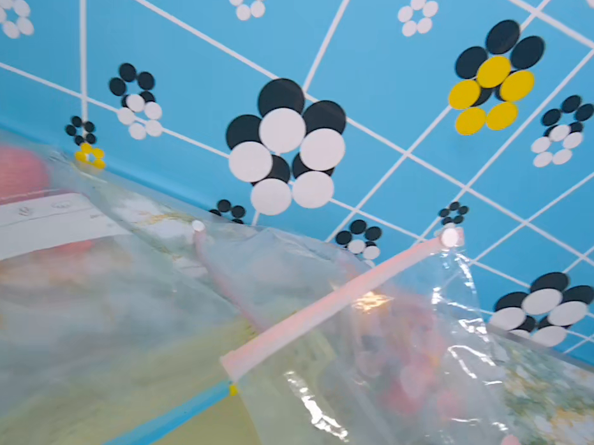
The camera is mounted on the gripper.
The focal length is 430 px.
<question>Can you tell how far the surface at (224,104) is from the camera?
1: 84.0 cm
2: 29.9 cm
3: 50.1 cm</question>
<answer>3</answer>
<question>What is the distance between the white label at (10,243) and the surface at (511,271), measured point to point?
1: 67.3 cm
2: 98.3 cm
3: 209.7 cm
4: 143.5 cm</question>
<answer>1</answer>
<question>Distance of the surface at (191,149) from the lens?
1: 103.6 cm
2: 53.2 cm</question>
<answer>2</answer>
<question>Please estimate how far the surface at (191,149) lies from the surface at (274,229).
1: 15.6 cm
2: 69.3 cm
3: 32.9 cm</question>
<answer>1</answer>
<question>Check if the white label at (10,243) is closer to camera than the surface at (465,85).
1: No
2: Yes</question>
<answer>2</answer>
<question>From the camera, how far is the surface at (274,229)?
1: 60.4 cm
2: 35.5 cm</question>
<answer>1</answer>
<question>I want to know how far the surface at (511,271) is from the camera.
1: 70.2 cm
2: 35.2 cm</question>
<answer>1</answer>
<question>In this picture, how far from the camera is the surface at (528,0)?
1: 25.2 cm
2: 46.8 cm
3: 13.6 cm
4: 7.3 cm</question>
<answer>2</answer>
